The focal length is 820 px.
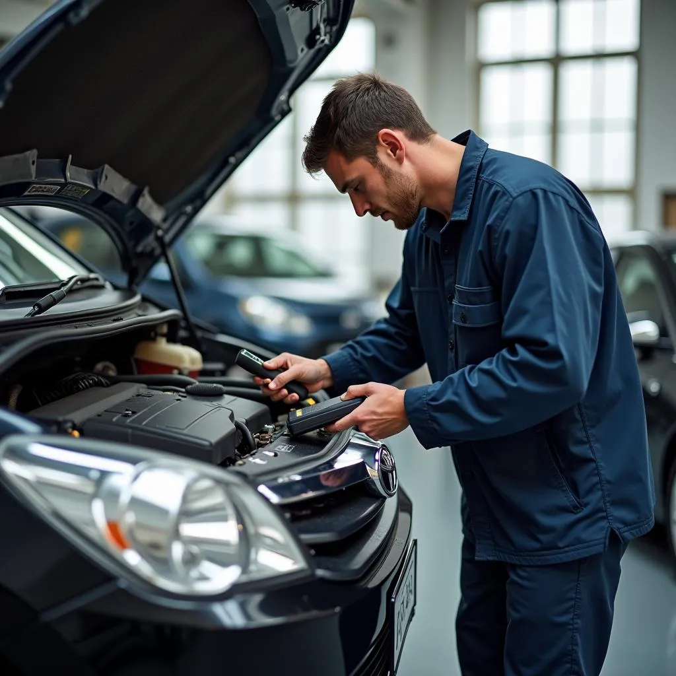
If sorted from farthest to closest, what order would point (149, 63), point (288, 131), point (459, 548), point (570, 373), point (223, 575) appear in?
1. point (288, 131)
2. point (459, 548)
3. point (149, 63)
4. point (570, 373)
5. point (223, 575)

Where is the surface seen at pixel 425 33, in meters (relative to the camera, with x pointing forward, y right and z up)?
(12.30, 1.31, 4.57)

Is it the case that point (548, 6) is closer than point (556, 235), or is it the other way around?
point (556, 235)

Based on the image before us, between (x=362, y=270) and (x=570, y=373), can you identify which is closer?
(x=570, y=373)

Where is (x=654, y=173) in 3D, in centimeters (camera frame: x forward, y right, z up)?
(1148, 444, 230)

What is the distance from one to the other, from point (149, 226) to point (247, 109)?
0.47 m

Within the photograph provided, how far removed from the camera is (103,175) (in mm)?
2209

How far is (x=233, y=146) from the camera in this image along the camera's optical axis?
2467 millimetres

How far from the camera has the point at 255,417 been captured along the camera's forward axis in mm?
1928

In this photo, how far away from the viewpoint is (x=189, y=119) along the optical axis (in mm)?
2283

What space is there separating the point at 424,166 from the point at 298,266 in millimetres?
5064

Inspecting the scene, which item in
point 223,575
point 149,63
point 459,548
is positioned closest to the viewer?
point 223,575

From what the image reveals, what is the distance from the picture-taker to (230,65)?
2.16 metres

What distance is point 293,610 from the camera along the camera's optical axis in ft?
4.16

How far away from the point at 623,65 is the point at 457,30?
2.47 m

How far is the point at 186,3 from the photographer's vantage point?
70.8 inches

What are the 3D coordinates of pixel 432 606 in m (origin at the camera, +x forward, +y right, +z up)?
(2.76, 0.32, -0.90)

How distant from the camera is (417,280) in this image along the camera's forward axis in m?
1.95

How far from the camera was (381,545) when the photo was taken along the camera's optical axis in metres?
1.60

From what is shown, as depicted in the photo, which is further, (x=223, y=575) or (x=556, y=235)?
(x=556, y=235)

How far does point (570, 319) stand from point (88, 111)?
1232 mm

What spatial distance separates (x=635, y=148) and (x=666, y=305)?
31.2 feet

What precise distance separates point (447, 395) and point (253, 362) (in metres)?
0.67
